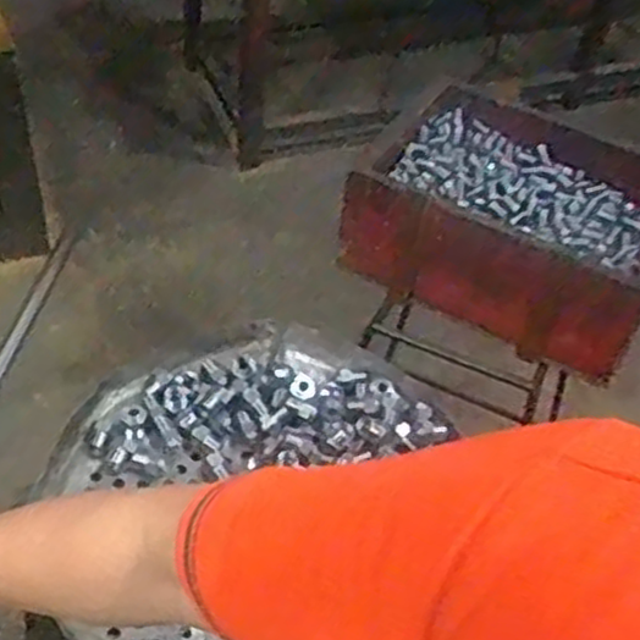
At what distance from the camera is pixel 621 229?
1068 mm

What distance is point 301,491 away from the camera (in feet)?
1.280

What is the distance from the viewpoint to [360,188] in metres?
1.069

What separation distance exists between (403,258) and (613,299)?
25.7 cm

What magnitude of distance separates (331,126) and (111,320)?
1.017 m

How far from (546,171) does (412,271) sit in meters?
0.206

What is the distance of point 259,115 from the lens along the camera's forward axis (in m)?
2.465

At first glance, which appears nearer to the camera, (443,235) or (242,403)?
(242,403)

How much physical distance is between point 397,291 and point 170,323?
989 millimetres

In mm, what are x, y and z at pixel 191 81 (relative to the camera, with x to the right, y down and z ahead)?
(-354, -651, 2438)

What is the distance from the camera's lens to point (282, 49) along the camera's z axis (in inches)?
98.80

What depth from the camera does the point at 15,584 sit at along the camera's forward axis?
45.0 centimetres

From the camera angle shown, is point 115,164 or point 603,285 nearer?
point 603,285

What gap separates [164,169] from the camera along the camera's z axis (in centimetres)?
221.6

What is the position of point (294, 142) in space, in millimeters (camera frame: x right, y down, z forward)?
(-74, -510, 2574)

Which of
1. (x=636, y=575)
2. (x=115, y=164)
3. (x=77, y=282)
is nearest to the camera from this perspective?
(x=636, y=575)

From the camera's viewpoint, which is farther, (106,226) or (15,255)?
(106,226)

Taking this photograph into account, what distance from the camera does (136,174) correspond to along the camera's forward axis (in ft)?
7.376

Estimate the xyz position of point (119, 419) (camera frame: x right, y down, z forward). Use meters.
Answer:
(-0.187, 0.092, 0.805)

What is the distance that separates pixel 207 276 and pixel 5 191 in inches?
21.93

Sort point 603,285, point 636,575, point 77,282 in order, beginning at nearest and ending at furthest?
point 636,575 < point 603,285 < point 77,282

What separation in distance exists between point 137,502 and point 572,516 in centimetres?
24.5

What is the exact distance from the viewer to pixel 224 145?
100.84 inches
